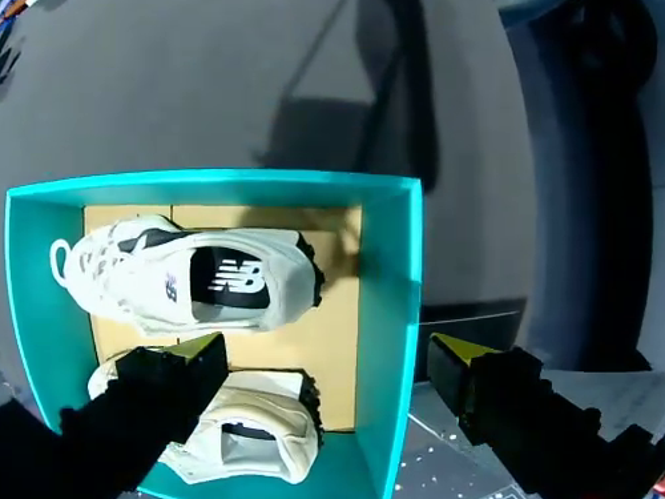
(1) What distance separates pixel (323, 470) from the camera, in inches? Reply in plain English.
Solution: From the lens, pixel (323, 470) is about 9.4 inches away.
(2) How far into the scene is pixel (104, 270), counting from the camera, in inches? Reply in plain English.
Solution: The distance between the lens and pixel (104, 270) is 7.5 inches.
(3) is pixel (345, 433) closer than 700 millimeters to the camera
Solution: yes
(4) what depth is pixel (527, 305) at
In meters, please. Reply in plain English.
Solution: Pixel (527, 305) appears at a camera distance of 0.349 meters.
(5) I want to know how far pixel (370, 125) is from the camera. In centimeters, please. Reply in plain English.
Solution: The z-distance from the camera to pixel (370, 125) is 30.1 centimeters.
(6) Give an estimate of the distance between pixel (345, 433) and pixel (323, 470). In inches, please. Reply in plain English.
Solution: A string stretched from pixel (345, 433) to pixel (323, 470) would measure 3.0 inches.
